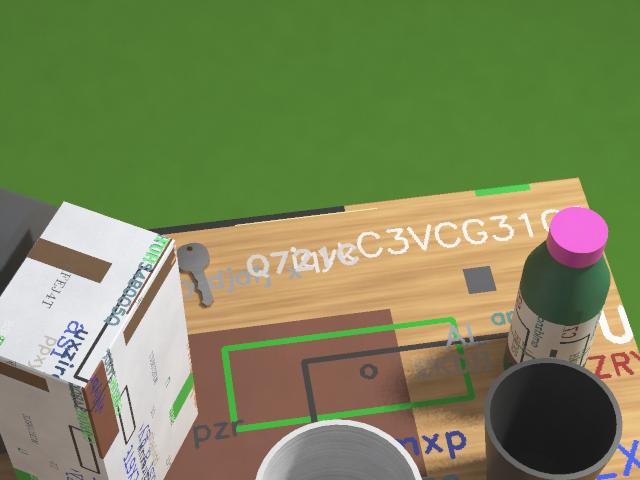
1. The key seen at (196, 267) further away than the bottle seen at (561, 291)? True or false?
True
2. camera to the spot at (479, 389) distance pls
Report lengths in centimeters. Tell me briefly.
Close to 80.4 centimetres.
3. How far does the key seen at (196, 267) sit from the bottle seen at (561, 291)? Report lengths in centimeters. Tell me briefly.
roughly 24.3 centimetres
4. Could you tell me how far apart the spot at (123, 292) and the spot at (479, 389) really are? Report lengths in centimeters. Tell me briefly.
It's about 25.9 centimetres.
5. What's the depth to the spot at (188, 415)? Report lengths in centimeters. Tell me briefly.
The depth is 77.4 centimetres.
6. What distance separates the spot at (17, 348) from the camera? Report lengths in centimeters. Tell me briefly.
About 61.6 centimetres from the camera.
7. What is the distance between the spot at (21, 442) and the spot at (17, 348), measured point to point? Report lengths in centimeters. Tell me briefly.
Looks like 8.6 centimetres.
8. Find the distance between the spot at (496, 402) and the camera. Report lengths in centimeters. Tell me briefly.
I'd say 71.7 centimetres.
